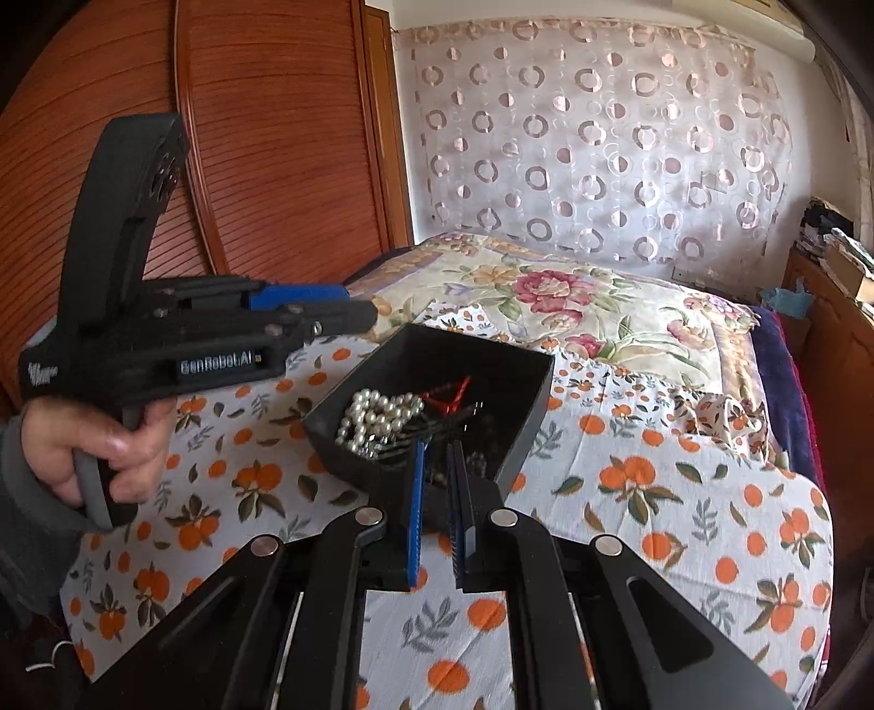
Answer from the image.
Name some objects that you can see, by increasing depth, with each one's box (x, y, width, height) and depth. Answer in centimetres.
red hair clip: [420, 376, 51, 40], 22.5 cm
white pearl necklace: [335, 388, 89, 72], 23.2 cm
black open box: [303, 324, 251, 205], 24.4 cm
floral bedspread: [350, 233, 414, 177], 76.6 cm

